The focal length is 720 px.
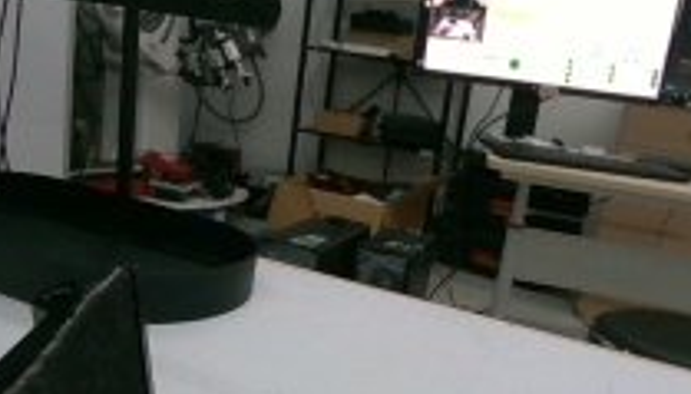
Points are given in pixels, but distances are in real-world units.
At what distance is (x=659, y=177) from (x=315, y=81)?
7.472 ft

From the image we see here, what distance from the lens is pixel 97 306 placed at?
3.26 inches

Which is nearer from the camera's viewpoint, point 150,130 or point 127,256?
point 127,256

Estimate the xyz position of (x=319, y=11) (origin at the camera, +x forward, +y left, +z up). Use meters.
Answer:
(3.576, 0.124, 0.882)

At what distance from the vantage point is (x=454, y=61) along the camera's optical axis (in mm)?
1824

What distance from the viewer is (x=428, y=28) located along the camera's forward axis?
1824 mm

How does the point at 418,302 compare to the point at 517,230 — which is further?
the point at 517,230

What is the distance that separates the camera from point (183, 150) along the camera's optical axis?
3.676m

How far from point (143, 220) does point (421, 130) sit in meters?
2.689

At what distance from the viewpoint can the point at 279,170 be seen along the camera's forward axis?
3.654 meters

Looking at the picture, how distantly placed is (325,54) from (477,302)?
1541 millimetres

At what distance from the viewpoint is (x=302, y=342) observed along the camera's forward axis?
1.319ft

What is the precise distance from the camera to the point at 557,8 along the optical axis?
69.67 inches

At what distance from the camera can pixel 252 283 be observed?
45.9 centimetres

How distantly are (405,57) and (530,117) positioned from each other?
1.324 m

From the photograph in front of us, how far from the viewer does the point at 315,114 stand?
3399 millimetres

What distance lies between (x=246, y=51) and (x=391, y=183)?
888 mm

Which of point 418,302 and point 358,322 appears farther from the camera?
point 418,302

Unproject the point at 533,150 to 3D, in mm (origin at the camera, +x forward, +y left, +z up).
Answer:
(1648, -430, 103)

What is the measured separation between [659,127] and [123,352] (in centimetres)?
259.8

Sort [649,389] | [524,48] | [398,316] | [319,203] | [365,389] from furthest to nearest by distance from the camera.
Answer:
1. [319,203]
2. [524,48]
3. [398,316]
4. [649,389]
5. [365,389]

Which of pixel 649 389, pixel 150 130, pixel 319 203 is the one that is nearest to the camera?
pixel 649 389

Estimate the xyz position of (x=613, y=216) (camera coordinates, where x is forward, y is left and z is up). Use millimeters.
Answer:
(2664, -1000, -76)
